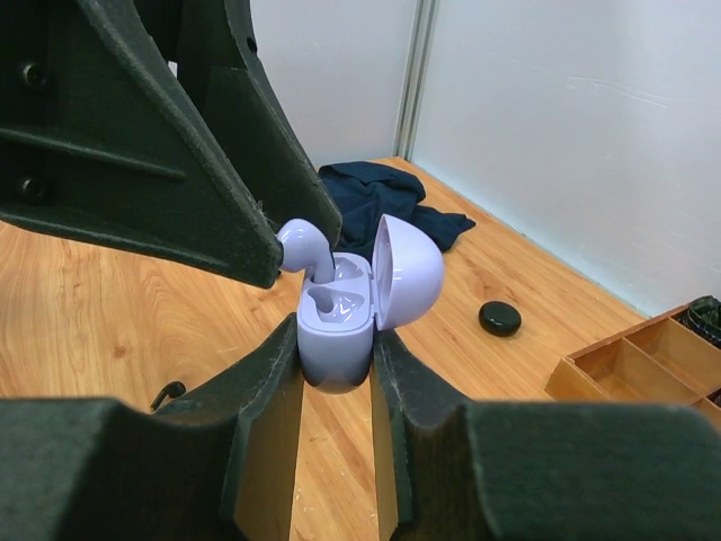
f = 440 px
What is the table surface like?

Light brown wood grain

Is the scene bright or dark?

Bright and evenly lit

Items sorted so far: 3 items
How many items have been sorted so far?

3 items have been sorted so far.

Does the point at (171,360) appear closer to the camera than the point at (497,317) in this picture?

yes

Which lies at a shorter distance from the camera: the point at (109,104) or the point at (619,479)?

point at (619,479)

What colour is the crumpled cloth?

Dark navy blue

The point at (273,387) vs the pale purple charging case at (336,321), which is nearer the lens?

point at (273,387)

